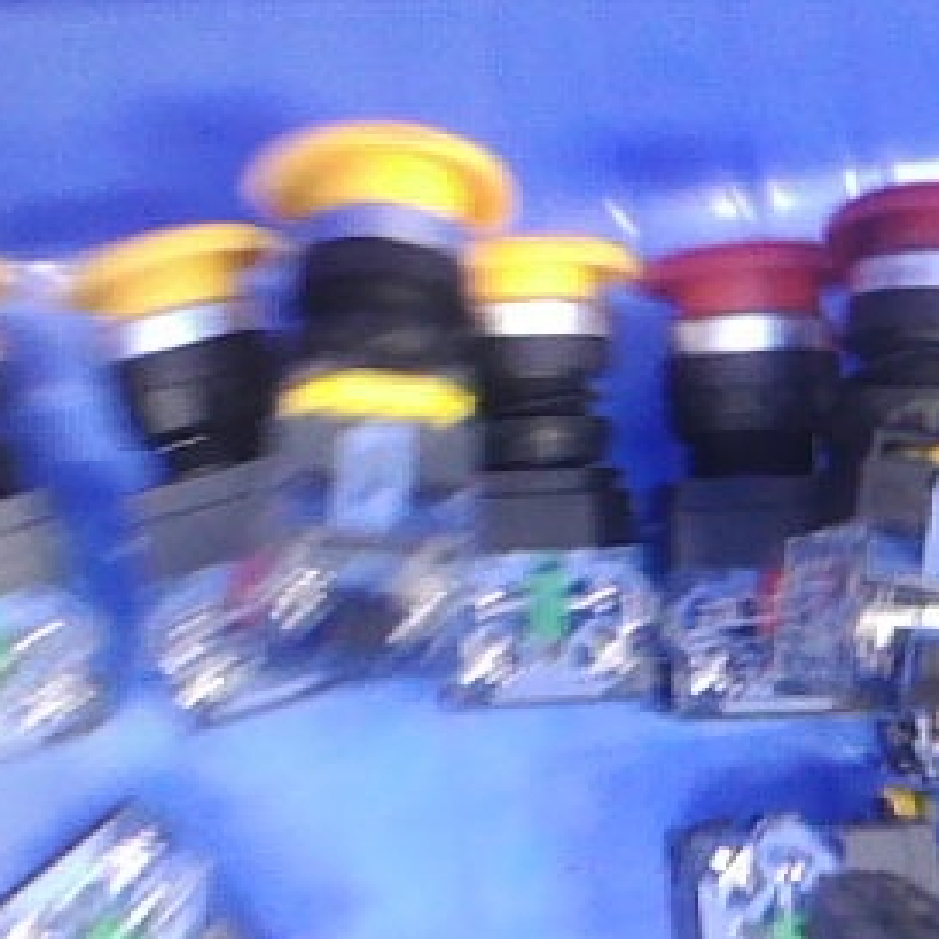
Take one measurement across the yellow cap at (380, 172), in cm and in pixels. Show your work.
Real size: about 1.2 cm
Edge pixels: (379, 203), (383, 120)
Apparent size = sqrt((383 - 379)^2 + (203 - 120)^2) = 83 px
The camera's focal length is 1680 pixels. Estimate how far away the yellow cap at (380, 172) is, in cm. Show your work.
Depth = focal length * real size / apparent size = 1680 * 1.2 / 83 = 24.3 cm
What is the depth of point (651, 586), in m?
0.270
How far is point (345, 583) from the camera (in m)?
0.233
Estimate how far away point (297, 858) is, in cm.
29.0
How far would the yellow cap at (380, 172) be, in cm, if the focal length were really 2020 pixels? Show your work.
Depth = focal length * real size / apparent size = 2020 * 1.2 / 83 = 29.2 cm
